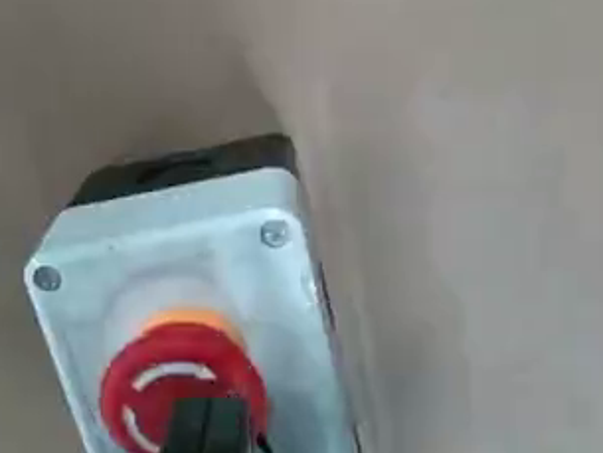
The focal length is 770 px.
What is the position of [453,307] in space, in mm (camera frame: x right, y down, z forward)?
(52, 28, 271)

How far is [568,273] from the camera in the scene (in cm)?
26.7

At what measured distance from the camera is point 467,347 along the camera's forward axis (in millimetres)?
278

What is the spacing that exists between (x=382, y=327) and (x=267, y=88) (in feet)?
0.309

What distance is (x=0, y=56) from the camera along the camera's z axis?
0.760 feet

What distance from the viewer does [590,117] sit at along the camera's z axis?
24.6cm

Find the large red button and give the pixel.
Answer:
[180, 380]

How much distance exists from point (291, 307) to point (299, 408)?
0.029 m

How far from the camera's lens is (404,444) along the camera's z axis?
293 mm

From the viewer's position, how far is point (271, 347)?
7.80 inches

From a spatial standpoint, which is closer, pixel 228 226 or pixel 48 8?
pixel 228 226

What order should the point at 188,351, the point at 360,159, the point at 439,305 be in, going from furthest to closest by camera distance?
the point at 439,305 → the point at 360,159 → the point at 188,351

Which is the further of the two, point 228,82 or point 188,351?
point 228,82

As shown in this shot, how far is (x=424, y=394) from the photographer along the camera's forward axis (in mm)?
285

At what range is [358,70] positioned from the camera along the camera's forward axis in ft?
0.779

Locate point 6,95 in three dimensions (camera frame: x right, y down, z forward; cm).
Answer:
(-9.4, -4.2, 23.7)

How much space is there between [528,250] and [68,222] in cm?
15.1

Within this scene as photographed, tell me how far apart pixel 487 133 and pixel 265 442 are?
0.119 m
